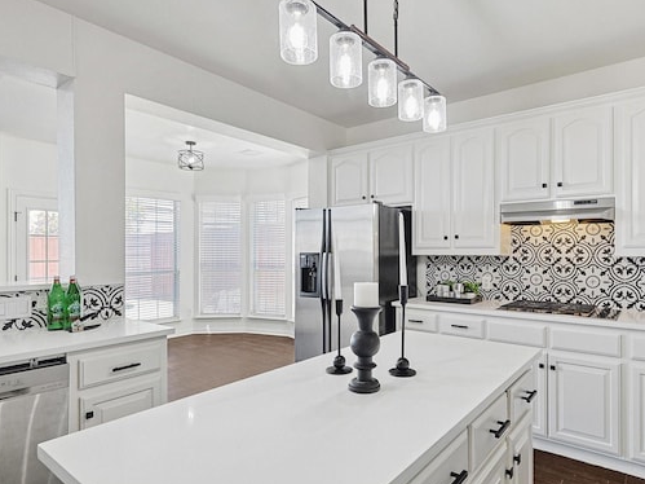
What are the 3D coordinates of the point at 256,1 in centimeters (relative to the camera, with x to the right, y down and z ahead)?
(-35, -129, 233)

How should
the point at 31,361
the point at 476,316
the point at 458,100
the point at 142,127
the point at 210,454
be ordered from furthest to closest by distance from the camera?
1. the point at 142,127
2. the point at 458,100
3. the point at 476,316
4. the point at 31,361
5. the point at 210,454

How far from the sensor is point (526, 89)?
3297 mm

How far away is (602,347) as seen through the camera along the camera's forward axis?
7.91ft

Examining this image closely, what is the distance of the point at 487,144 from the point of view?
3.20 metres

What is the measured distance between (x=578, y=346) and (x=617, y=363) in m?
0.22

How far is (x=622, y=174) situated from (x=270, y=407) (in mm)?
2664

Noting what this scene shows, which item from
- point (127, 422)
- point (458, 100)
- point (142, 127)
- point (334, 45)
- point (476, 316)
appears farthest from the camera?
point (142, 127)

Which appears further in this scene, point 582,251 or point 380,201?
point 380,201

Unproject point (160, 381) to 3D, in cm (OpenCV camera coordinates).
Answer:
(-87, 76, 235)

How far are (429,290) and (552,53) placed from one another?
82.9 inches

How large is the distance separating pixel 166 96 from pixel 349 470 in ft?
9.29

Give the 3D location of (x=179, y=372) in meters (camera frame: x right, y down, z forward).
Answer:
(-1.58, 1.45, 4.80)

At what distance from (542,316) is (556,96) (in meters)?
1.73

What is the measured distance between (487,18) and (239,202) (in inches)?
200

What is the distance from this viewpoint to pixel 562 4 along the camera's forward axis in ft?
7.24

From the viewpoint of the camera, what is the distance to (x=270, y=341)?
245 inches

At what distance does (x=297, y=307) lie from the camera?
389cm

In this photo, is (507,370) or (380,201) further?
(380,201)

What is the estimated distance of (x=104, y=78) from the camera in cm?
268

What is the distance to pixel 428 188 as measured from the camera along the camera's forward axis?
3544 millimetres

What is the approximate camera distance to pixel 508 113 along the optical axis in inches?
131

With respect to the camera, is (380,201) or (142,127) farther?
(142,127)
